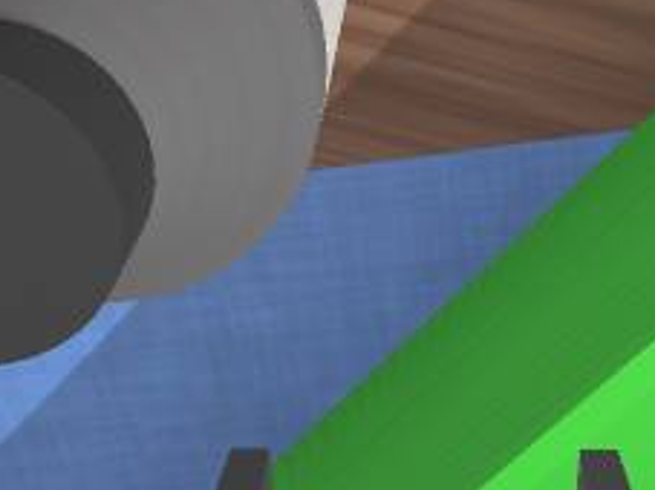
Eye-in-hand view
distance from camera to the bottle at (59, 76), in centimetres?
9.3 cm.

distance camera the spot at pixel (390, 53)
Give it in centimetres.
Estimated at 21.0 cm.

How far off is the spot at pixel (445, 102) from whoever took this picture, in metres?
0.214 m, roughly.

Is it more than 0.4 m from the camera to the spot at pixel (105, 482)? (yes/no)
No

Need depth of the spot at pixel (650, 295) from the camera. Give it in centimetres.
The camera is 16.8 cm from the spot at pixel (650, 295).

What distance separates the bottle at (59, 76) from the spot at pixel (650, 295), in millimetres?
It comes to 110 mm.

